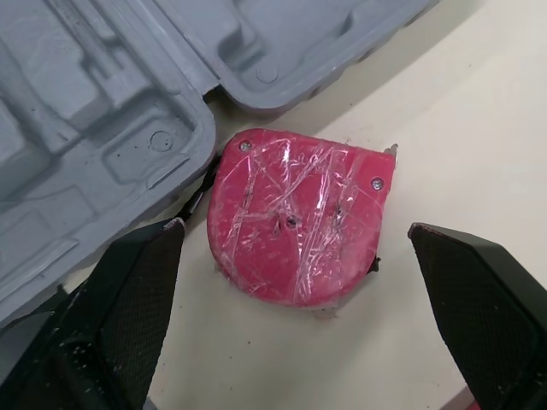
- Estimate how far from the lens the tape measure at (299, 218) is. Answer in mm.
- I'd say 107 mm.
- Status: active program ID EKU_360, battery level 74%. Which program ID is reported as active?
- The active program ID is EKU_360.
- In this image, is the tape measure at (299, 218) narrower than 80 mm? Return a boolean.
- true
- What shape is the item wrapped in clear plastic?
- Rounded, with one flatter side
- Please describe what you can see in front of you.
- A red tape measure wrapped in clear plastic lies on a pale surface, between and beyond two dark gripper fingers. An open grey plastic case with moulded recesses fills the upper left of the view.
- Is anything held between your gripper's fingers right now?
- No, nothing is held.
